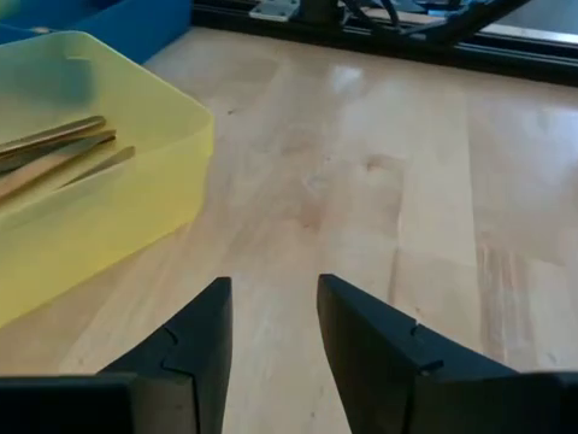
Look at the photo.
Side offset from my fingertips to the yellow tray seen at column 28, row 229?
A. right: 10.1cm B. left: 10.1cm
B. left: 10.1cm

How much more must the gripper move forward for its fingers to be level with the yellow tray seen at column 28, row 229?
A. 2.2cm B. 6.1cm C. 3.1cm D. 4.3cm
B. 6.1cm

